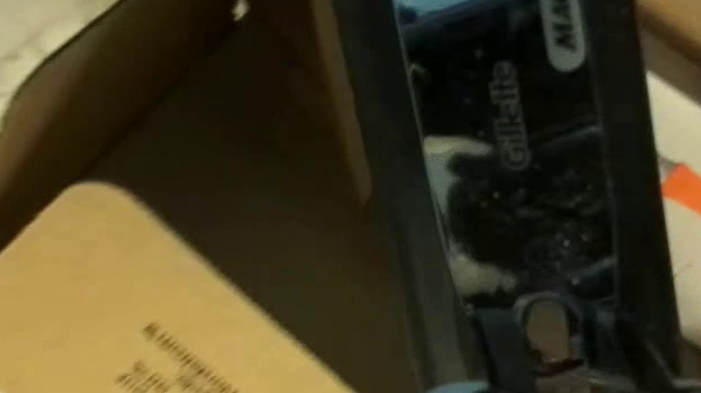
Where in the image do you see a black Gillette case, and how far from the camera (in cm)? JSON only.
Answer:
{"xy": [513, 104], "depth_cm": 16.4}

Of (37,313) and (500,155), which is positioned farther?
(37,313)

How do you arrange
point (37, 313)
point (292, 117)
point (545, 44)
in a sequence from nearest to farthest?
point (545, 44)
point (37, 313)
point (292, 117)

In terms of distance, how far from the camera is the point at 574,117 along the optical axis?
162mm

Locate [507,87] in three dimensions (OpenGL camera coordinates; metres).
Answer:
(0.031, 0.021, -0.163)

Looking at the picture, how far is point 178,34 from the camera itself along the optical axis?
1.014ft

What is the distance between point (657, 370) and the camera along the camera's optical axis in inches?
5.26

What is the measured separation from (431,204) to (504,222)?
15 millimetres

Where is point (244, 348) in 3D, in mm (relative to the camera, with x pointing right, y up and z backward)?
(-30, -44, -238)

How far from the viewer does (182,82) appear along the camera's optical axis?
14.76 inches

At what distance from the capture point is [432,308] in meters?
0.170

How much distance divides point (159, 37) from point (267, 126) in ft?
0.363

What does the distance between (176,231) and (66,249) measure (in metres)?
0.030

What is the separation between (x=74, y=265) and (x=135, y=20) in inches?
2.95

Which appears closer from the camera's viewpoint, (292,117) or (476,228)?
(476,228)

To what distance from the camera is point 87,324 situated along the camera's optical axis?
24.0 cm

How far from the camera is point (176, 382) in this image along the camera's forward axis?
9.82 inches

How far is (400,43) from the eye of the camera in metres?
0.166
